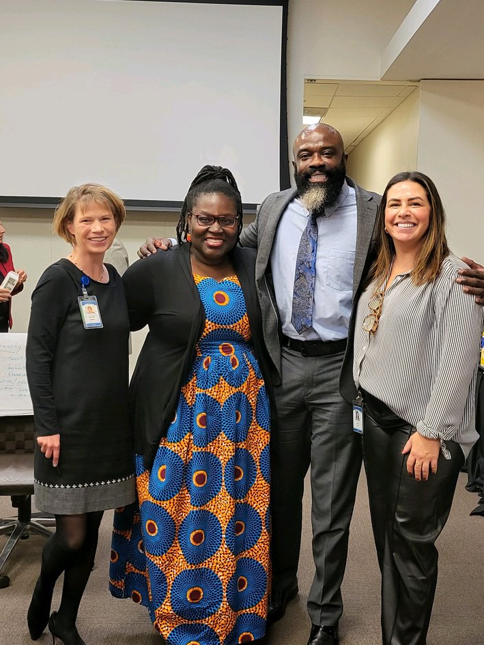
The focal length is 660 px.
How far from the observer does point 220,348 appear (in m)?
2.17

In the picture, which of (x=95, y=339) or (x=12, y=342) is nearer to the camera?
(x=95, y=339)

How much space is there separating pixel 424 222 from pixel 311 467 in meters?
0.97

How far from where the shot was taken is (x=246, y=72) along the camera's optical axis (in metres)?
5.34

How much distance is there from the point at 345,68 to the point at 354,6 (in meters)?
0.52

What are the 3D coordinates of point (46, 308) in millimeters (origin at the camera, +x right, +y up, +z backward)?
(-591, 42, -2018)

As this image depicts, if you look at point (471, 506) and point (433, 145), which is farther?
point (433, 145)

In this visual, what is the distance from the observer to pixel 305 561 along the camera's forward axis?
3.07 metres

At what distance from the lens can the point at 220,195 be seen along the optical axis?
2120mm

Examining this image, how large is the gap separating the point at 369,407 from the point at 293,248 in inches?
26.7

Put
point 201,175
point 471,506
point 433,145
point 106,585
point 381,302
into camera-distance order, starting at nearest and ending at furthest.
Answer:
point 381,302 < point 201,175 < point 106,585 < point 471,506 < point 433,145

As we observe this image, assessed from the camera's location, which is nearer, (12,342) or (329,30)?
(12,342)

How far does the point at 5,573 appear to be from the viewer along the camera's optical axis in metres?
2.93

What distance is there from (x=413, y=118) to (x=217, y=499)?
4573 millimetres

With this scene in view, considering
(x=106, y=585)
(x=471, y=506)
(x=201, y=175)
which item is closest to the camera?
(x=201, y=175)

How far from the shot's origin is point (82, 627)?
2493mm

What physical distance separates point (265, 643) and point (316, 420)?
82cm

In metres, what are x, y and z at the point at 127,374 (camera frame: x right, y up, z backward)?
(-0.37, -0.17, -2.14)

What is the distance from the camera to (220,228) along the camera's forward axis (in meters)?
2.12

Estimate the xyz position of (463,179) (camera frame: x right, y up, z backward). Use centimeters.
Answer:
(188, 121, -549)

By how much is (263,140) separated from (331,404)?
3618 millimetres

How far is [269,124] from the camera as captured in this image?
5404 mm

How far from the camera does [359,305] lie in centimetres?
204
